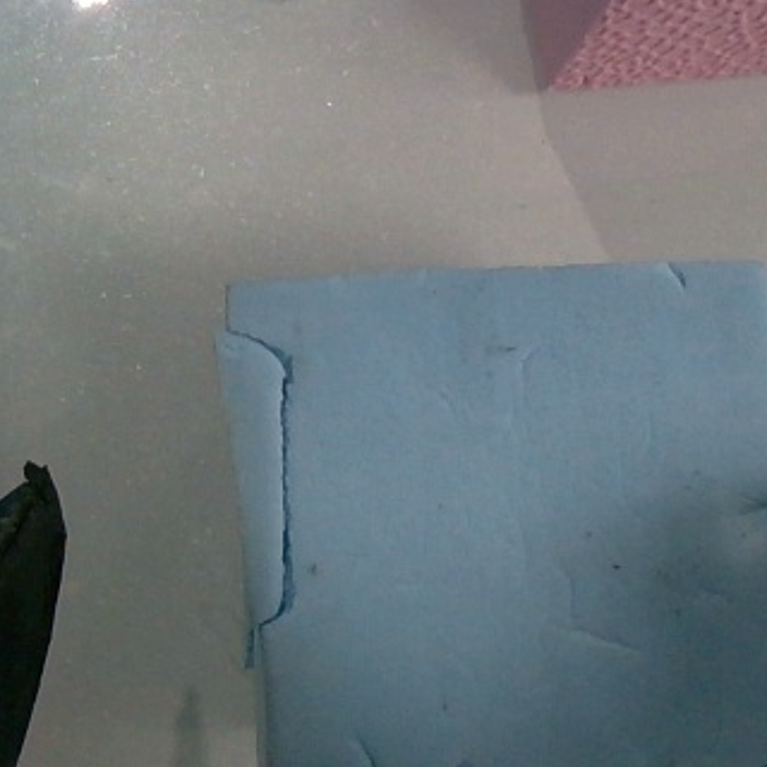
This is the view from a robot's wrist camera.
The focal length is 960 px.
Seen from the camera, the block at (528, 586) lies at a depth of 93 mm.
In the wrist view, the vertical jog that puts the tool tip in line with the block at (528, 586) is 4 mm down.
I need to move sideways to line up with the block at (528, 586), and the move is 9 mm to the right.
